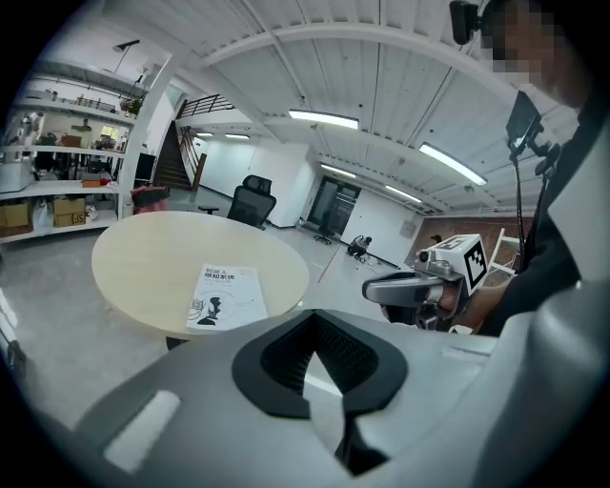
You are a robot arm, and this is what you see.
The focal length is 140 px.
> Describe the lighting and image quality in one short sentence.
The room is brightly lit by ceiling lights, and the wide fisheye view is distorted with dark corners and a slightly soft look.
> The book at x=226, y=297 or pixel x=277, y=215, farther from camera? Answer in a sentence.
Given the book at x=226, y=297 and pixel x=277, y=215, the farther one from the lens is pixel x=277, y=215.
> what depth is pixel x=195, y=308 at
(Unit: meters) Tell me briefly.
The z-distance from the camera to pixel x=195, y=308 is 0.27 m.
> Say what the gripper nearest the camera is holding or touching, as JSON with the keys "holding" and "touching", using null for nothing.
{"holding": null, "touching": null}
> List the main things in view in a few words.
round table, book, office chair, shelves, boxes, staircase, ceiling lights, person, second gripper
> Taking depth into account, what's the distance between the book at x=226, y=297 and pixel x=259, y=255 (meters)? Answer in a sentence.
The Euclidean distance from the book at x=226, y=297 to pixel x=259, y=255 measures 0.35 m.
> Give me the depth of pixel x=259, y=255. (Unit: meters) Tell me briefly.
From the lens, pixel x=259, y=255 is about 0.69 m away.
